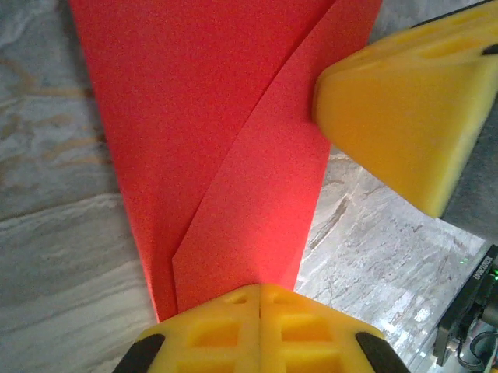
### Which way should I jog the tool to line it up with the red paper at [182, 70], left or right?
left

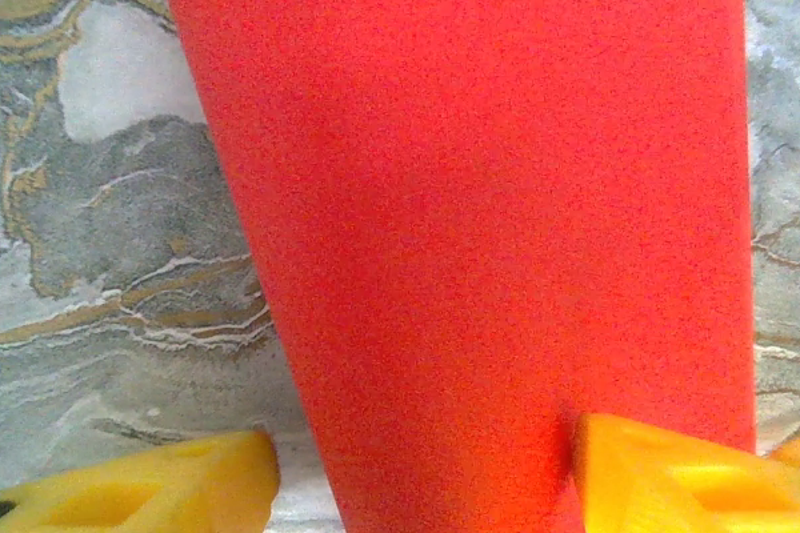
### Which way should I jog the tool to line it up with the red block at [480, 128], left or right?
right

